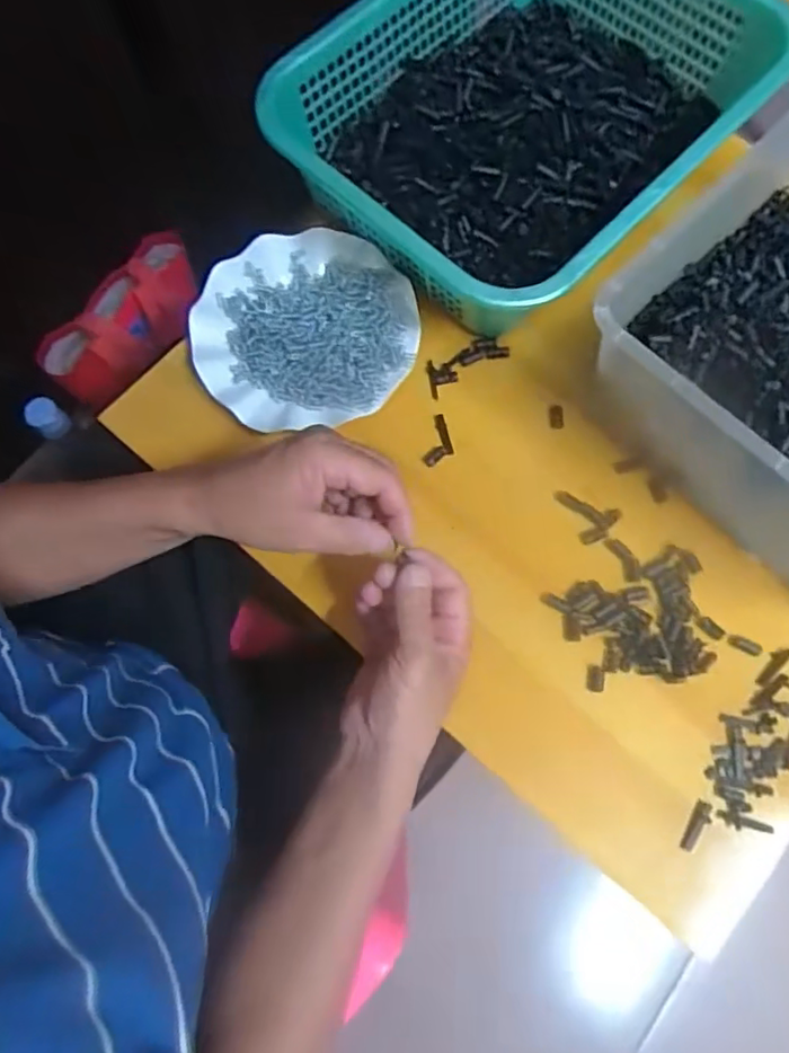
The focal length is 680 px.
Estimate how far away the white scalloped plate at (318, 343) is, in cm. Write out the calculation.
Edges: (187, 331), (421, 331)
Real size: about 19.4 cm
Size in pixels = 421 - 187 = 234 px
Distance = focal length * real size / size in pixels = 680 * 19.4 / 234 = 56.4 cm
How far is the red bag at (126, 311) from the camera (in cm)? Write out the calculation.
Edges: (184, 245), (51, 379)
Real size: about 25.7 cm
Size in pixels = sqrt((184 - 51)^2 + (379 - 245)^2) = 189 px
Distance = focal length * real size / size in pixels = 680 * 25.7 / 189 = 92.5 cm
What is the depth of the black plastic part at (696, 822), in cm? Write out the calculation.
Edges: (707, 802), (687, 852)
Real size: about 3.7 cm
Size in pixels = sqrt((707 - 687)^2 + (852 - 802)^2) = 54 px
Distance = focal length * real size / size in pixels = 680 * 3.7 / 54 = 46.6 cm
